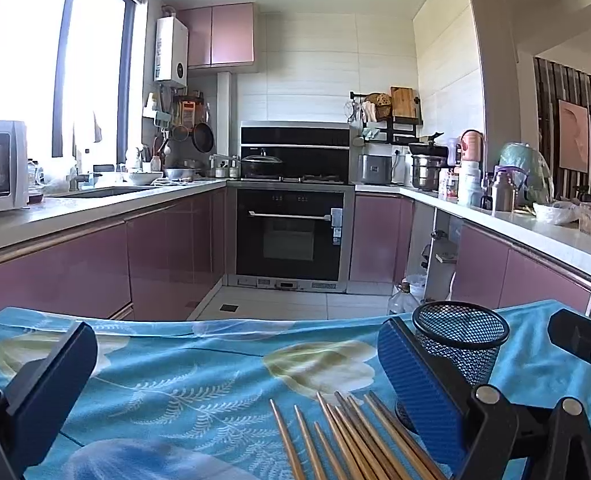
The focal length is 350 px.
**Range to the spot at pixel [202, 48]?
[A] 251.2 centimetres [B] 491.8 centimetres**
A

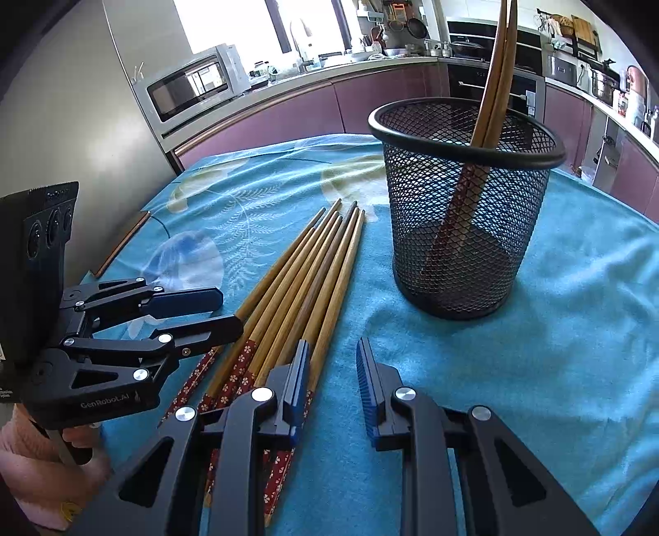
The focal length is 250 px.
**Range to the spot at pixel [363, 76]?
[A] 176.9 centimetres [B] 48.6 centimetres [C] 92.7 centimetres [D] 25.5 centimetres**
C

